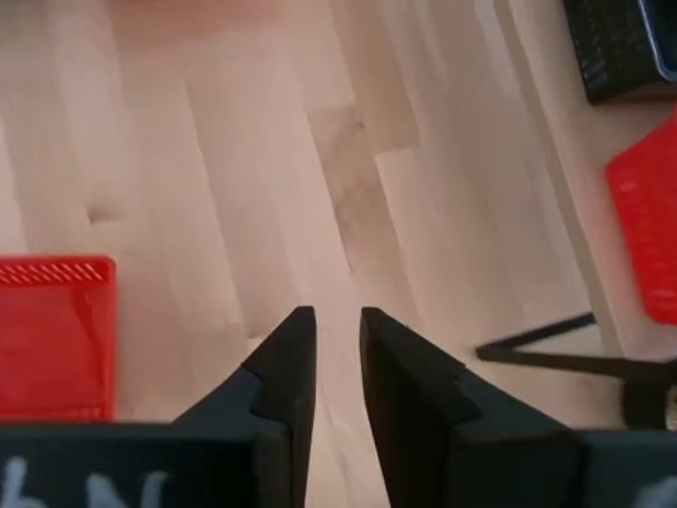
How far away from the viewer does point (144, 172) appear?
1.139ft

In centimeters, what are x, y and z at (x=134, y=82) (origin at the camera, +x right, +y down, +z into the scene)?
(-16.6, -14.0, 35.7)

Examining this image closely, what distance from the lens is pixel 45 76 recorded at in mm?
339

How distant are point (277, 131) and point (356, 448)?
10.32 inches

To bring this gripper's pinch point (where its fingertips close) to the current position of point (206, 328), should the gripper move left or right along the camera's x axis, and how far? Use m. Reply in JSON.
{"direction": "left", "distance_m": 0.100}

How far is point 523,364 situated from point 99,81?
1.306 ft

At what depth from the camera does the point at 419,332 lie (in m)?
0.385

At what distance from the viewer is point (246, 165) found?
370 mm

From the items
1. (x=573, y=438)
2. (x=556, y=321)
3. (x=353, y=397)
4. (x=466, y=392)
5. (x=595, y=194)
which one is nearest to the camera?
(x=573, y=438)

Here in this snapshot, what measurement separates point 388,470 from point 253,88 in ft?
1.181

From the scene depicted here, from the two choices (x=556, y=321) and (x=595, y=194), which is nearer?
(x=595, y=194)

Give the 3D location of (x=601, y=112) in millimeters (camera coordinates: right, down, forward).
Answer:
(151, -82, 278)

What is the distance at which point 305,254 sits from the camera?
370mm

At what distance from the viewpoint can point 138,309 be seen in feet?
1.080

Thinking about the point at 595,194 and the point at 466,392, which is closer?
the point at 466,392

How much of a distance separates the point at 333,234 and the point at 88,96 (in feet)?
0.743

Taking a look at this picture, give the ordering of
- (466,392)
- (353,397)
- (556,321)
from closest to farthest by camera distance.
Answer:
(466,392)
(353,397)
(556,321)

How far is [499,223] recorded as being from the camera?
1.383ft

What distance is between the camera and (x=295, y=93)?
393mm

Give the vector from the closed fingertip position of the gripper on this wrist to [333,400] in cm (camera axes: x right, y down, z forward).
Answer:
(-0.4, 9.5, 24.7)

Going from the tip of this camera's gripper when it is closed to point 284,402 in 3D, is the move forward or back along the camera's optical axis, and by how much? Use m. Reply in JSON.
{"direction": "back", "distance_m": 0.048}

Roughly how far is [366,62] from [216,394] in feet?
1.323

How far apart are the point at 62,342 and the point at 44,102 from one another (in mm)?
188

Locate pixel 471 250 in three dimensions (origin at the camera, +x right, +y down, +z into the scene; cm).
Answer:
(11.4, -0.3, 41.0)

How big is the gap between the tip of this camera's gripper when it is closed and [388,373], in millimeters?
31

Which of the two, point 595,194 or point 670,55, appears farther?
point 595,194

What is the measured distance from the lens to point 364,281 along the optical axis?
1.245ft
